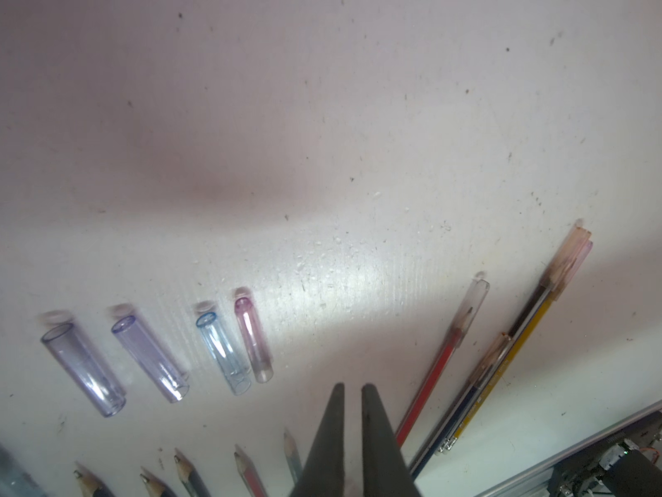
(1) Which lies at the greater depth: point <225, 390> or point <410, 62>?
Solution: point <225, 390>
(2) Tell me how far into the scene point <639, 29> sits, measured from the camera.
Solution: 14 centimetres
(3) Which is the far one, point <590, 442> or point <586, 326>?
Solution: point <590, 442>
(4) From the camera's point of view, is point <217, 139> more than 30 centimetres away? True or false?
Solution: false
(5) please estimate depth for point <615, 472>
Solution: 33 centimetres
